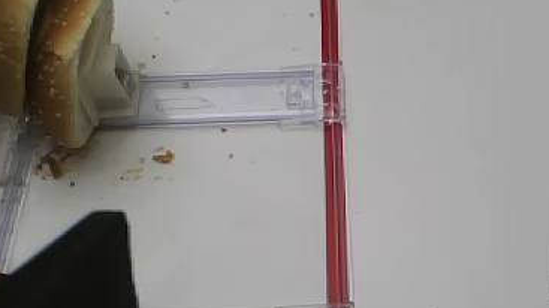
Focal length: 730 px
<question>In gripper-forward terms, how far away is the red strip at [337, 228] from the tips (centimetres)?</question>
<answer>20.9 cm</answer>
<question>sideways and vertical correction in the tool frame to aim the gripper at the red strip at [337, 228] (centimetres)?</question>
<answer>left by 0.3 cm; down by 13.3 cm</answer>
